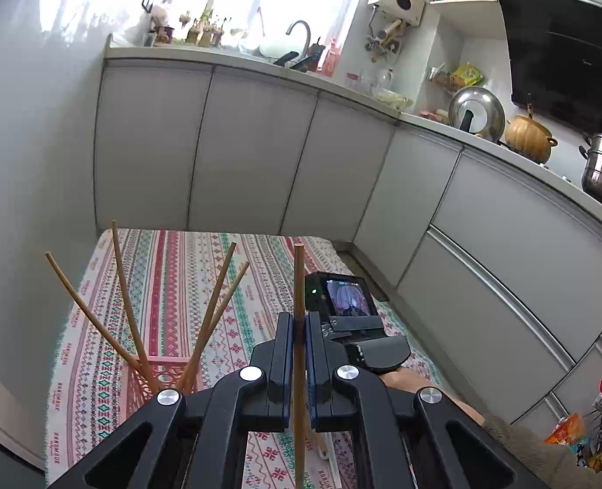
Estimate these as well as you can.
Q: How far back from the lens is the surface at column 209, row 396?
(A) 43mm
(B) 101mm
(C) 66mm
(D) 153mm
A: C
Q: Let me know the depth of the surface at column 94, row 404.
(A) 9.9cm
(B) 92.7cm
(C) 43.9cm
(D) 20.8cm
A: D
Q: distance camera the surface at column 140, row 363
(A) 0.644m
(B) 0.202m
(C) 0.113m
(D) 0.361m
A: B
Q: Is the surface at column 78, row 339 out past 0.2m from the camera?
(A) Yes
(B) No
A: A
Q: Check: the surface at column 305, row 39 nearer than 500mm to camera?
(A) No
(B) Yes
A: A
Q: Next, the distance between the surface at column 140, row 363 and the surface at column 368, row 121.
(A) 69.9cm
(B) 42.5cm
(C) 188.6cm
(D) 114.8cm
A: D
